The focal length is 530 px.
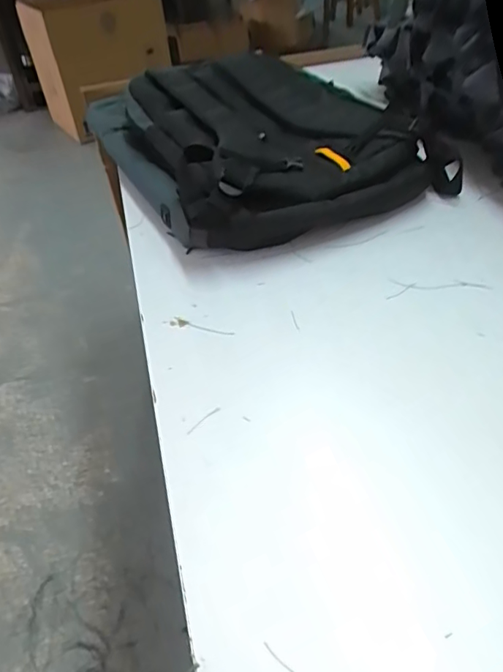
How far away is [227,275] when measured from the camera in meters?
0.602

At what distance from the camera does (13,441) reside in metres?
1.468

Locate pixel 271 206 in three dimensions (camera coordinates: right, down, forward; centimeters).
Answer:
(2.2, -14.2, 58.0)

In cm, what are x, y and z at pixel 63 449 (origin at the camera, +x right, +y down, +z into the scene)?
(-52.5, 31.7, 147.2)

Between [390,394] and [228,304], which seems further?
[228,304]

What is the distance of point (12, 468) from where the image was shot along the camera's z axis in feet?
4.580

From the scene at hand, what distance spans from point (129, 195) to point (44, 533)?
35.75 inches

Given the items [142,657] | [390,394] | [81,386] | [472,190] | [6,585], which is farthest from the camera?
[81,386]

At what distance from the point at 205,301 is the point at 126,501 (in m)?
0.893

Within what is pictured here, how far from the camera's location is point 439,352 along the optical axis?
499mm

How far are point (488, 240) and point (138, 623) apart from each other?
0.958m

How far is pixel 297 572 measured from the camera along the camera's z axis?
374 millimetres

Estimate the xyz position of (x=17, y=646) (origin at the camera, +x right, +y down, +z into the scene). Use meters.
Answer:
(-0.472, 0.624, 1.065)

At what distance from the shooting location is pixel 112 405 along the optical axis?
4.973ft

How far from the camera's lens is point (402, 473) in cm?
42.8

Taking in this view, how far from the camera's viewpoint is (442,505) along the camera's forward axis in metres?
0.414

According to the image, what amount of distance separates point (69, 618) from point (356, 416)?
3.081 ft

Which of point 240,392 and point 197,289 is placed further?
point 197,289

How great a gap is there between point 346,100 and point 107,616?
1065 millimetres

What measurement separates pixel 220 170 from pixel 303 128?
23.5 cm

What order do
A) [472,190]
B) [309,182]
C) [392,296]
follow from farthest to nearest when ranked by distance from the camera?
[472,190], [309,182], [392,296]

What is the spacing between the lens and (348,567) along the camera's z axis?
38.5cm

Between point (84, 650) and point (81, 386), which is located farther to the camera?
point (81, 386)
